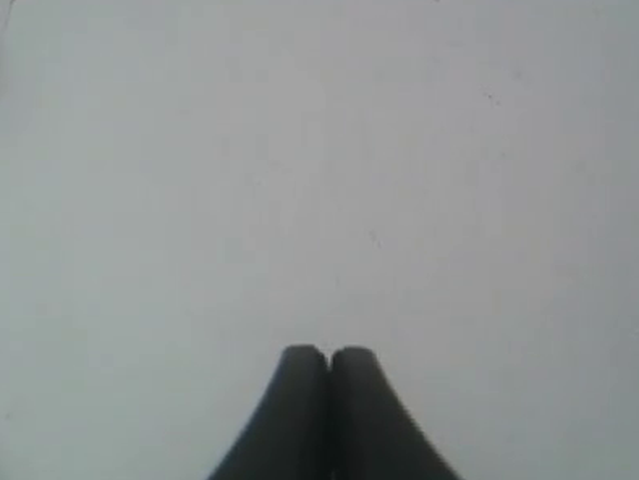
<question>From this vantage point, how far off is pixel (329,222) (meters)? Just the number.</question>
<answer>0.223</answer>
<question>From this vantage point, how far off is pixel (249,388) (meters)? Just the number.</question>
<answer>0.230</answer>
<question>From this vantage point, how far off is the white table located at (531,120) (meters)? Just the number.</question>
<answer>0.214</answer>
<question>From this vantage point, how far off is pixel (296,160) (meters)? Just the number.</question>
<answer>0.223</answer>
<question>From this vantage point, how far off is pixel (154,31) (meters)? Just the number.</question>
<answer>0.225</answer>
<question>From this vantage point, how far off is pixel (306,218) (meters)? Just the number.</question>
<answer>0.224</answer>
